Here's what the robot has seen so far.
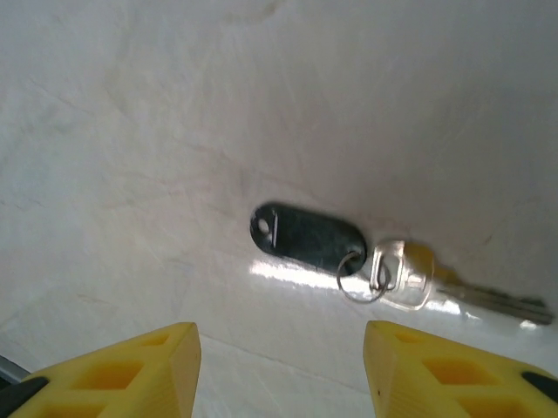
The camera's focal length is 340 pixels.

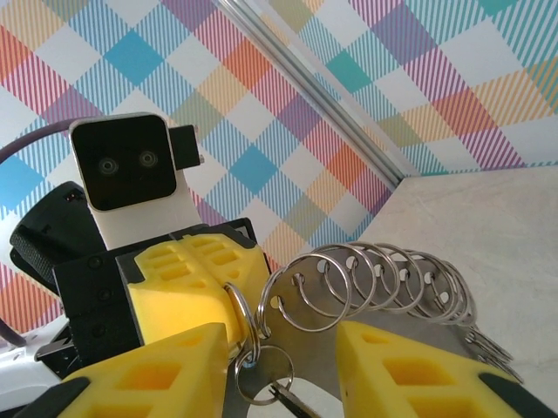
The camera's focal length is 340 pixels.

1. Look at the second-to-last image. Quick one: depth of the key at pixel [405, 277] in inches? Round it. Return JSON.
{"result_in": 5}
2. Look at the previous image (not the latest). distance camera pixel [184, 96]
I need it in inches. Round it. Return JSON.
{"result_in": 6}
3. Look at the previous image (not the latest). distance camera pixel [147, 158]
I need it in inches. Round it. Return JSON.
{"result_in": 6}
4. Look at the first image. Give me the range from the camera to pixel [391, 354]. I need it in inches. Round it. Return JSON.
{"result_in": 3}
